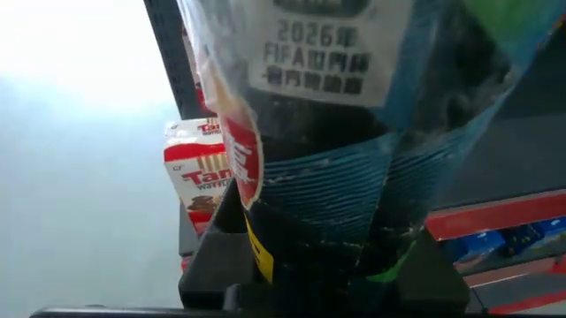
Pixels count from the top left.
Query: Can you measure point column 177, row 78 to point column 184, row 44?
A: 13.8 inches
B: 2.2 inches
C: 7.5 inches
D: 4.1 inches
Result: B
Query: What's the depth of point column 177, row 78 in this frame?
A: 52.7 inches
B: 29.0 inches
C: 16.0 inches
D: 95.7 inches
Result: C
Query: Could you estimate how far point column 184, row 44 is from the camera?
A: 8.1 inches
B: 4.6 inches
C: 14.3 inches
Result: C
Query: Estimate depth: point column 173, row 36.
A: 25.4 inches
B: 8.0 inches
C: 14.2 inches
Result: C
